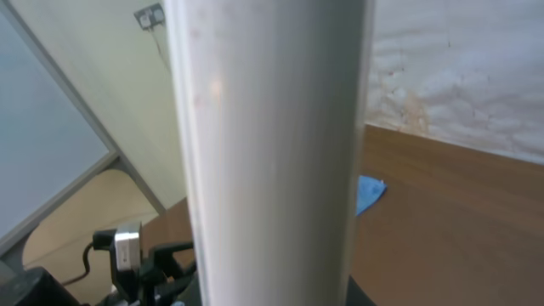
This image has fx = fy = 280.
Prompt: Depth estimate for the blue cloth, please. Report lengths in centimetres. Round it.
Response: 57

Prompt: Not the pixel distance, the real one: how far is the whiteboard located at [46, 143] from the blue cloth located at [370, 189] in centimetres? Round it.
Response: 106

